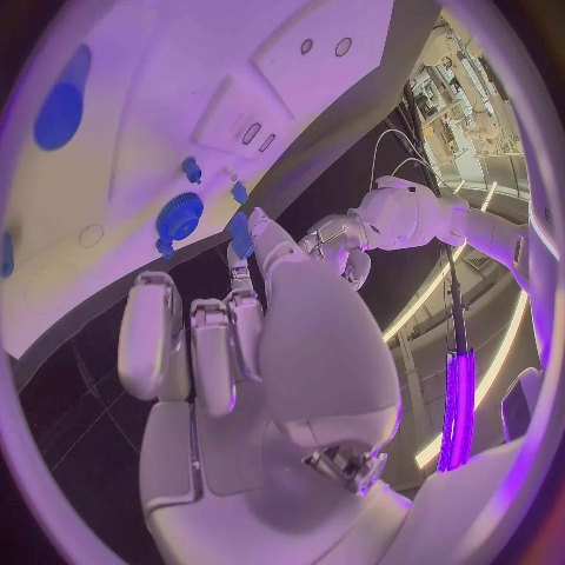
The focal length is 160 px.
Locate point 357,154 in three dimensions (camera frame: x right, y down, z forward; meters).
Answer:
(0.318, -0.407, 0.508)

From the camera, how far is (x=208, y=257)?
842mm

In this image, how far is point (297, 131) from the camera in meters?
0.192

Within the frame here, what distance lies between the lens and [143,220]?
121 mm

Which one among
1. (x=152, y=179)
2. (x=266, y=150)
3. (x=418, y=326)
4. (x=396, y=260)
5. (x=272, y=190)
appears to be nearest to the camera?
(x=152, y=179)

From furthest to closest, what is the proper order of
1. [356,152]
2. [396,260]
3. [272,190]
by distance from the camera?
[396,260] > [356,152] > [272,190]

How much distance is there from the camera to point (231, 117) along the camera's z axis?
99 mm

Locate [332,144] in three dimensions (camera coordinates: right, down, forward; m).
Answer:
(0.145, -0.290, 0.342)

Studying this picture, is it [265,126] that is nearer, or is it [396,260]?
[265,126]

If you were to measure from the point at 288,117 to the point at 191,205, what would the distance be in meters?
0.140

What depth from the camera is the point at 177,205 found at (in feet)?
0.457

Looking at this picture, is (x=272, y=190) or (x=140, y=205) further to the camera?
(x=272, y=190)

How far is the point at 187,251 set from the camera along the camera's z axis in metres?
0.278

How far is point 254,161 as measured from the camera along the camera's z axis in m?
0.199

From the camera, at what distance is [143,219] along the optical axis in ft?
0.392

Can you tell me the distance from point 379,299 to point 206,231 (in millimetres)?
1149

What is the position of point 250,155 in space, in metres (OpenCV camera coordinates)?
(-0.033, -0.121, 0.166)

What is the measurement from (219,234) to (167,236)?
198 mm

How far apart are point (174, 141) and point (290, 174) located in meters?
0.312

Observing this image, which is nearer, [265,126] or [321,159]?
[265,126]

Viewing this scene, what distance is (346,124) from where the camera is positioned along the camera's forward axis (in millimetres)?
271

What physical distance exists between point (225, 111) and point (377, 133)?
653mm

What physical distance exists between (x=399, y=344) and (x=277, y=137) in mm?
3185
